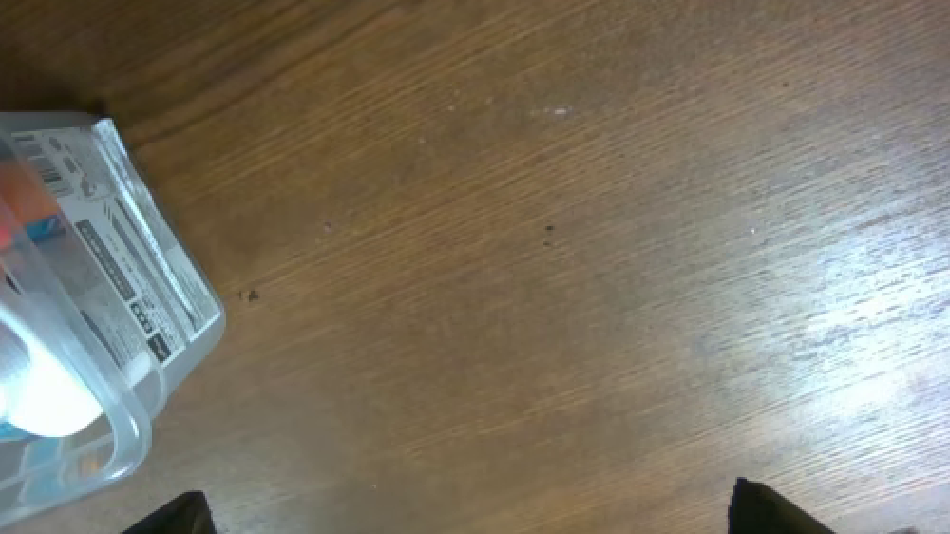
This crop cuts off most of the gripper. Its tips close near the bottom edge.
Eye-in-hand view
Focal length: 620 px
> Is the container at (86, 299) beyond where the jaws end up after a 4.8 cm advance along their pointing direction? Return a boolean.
True
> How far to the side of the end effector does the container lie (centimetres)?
Left 11.6 cm.
